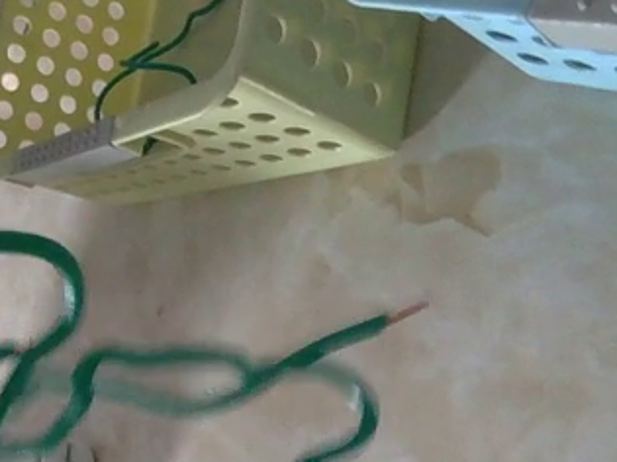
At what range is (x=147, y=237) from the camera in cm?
37.6

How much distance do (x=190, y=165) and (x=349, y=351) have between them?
3.96 inches

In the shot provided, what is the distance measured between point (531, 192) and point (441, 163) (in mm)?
36

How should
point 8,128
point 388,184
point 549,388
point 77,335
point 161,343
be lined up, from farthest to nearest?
point 77,335 → point 8,128 → point 161,343 → point 388,184 → point 549,388

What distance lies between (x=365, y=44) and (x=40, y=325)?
27.1 cm

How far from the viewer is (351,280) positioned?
10.86 inches

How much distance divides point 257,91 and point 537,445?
126 mm

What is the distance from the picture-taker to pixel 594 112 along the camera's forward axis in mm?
231

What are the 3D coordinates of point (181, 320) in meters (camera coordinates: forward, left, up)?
(0.340, 0.057, -0.040)

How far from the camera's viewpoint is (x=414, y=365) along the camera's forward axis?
248 millimetres

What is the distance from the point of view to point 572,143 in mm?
233

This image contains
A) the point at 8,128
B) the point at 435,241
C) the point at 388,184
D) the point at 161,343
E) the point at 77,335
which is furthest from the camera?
the point at 77,335

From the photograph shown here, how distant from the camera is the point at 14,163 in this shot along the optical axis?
30.7cm

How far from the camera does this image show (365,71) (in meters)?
0.26

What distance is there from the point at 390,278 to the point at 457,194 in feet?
0.12

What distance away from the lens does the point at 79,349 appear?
1.295ft

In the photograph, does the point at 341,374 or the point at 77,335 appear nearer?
the point at 341,374

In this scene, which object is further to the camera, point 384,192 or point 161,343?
point 161,343

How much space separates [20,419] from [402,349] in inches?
10.25

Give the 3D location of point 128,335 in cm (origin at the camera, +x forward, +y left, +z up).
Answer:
(36.5, 8.7, -5.1)

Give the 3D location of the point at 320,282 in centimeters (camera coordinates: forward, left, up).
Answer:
(28.6, -0.4, -2.0)

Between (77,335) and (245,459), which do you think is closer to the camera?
(245,459)

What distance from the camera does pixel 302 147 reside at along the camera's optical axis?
27.4 cm
